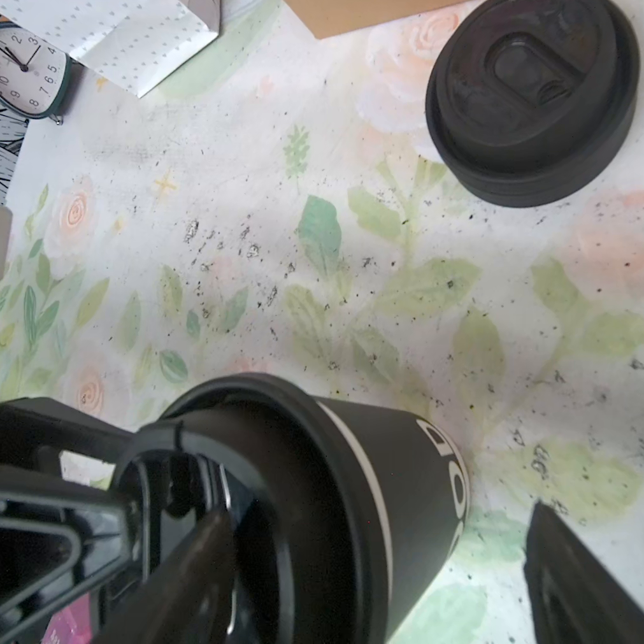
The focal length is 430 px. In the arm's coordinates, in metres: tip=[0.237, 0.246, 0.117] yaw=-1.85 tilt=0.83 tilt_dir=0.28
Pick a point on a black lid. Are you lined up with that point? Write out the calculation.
Black lid: at (534, 77)
Going straight down, the gripper lands at: (508, 451)
Offset right in the picture ≈ 0.027 m
Offset up in the picture ≈ 0.143 m
Picture right, in the arm's axes = (cos(yaw), sin(yaw)) = (cos(-1.85), sin(-1.85)) = (-0.276, -0.961)
Picture up, in the arm's axes = (-sin(yaw), cos(yaw)) = (0.961, -0.276)
Move = offset right · picture right + offset up · picture up = 0.027 · (-0.276, -0.961) + 0.143 · (0.961, -0.276) = (0.130, -0.065) m
New position = tip + move = (0.237, 0.246) + (0.130, -0.065) = (0.367, 0.181) m
Length of the move = √(0.130² + (-0.065)²) = 0.145 m
Lined up (within 0.02 m)? 0.145 ≥ 0.02, so no
